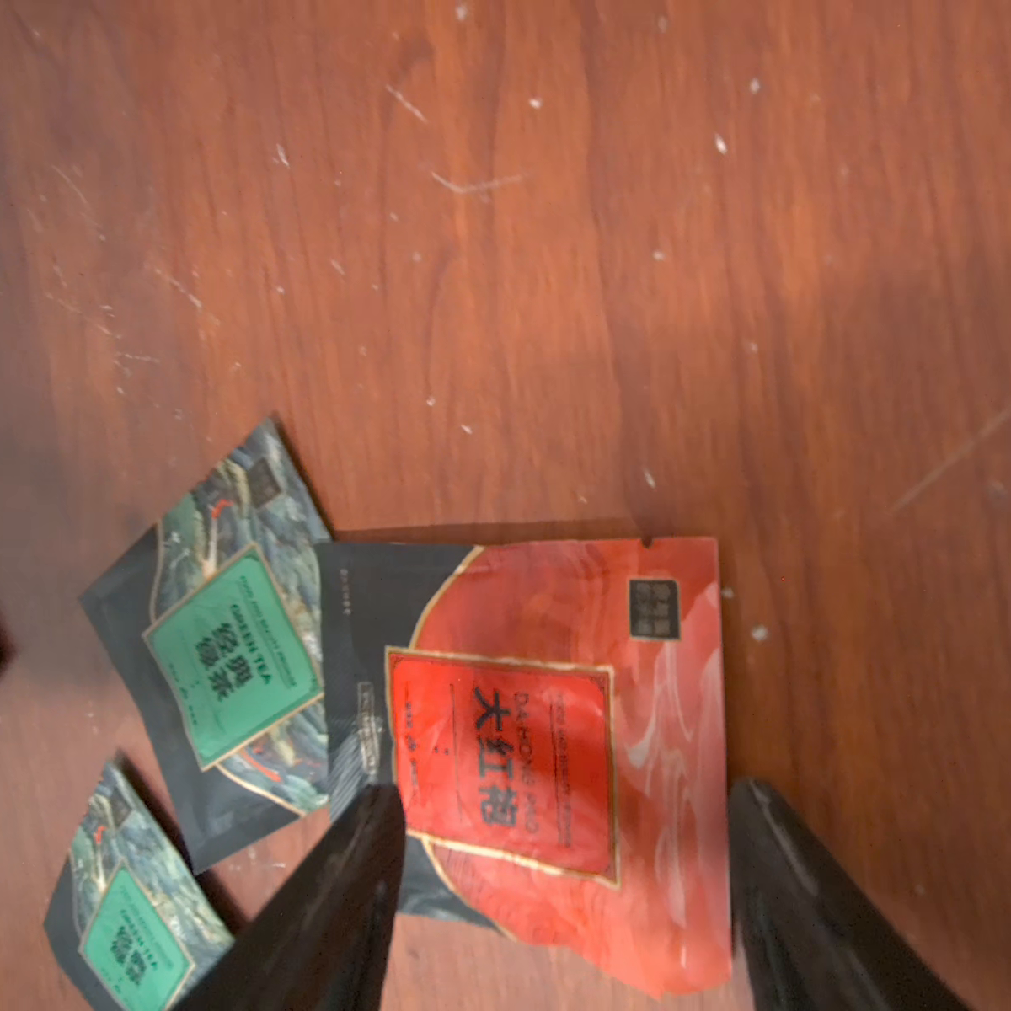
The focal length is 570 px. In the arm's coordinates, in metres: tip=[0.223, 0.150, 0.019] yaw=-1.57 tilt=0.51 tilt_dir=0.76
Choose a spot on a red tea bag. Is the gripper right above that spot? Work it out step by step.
Red tea bag: pixel (576, 629)
Where the gripper would land: (591, 785)
Gap right in the image ≈ -0.003 m
Gap up in the image ≈ 0.027 m
Image right, in the arm's axes = (cos(yaw), sin(yaw)) = (cos(-1.57), sin(-1.57)) = (0.001, -1.000)
Image up, in the arm's axes = (-sin(yaw), cos(yaw)) = (1.000, 0.001)
Move = gap right × image right + gap up × image up = -0.003 × (0.001, -1.000) + 0.027 × (1.000, 0.001) = (0.027, 0.003) m
Target = tip + move = (0.223, 0.150) + (0.027, 0.003) = (0.250, 0.153) m
Distance to move = √(0.027² + 0.003²) = 0.027 m
Lined up (within 0.02 m)? 0.027 ≥ 0.02, so no
